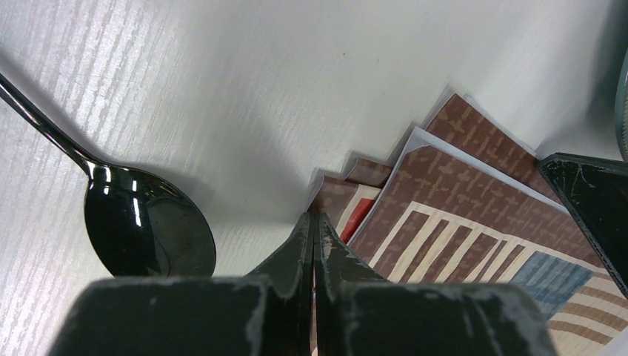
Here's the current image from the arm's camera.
[request] Of the two, the point at (303, 185) and the spoon at (147, 229), which one is farther back? Answer in a sentence.
[reply] Seen from the camera, of the point at (303, 185) and the spoon at (147, 229) the further one is the point at (303, 185).
[request] Is the point at (38, 124) set back farther from the camera than the point at (395, 75)? Answer yes or no.
[reply] no
[request] From this vantage point, how far off is the point at (392, 172) in cm? Answer in a sentence.
[reply] The point at (392, 172) has a depth from the camera of 15 cm.
[request] The point at (532, 226) vs the point at (432, 113), which is nearer the lens? Answer in a sentence.
[reply] Of the point at (532, 226) and the point at (432, 113), the lower depth value goes to the point at (432, 113).
[request] How far back from the lens is the point at (152, 168) in cm? Answer in a sentence.
[reply] The picture puts the point at (152, 168) at a depth of 12 cm.
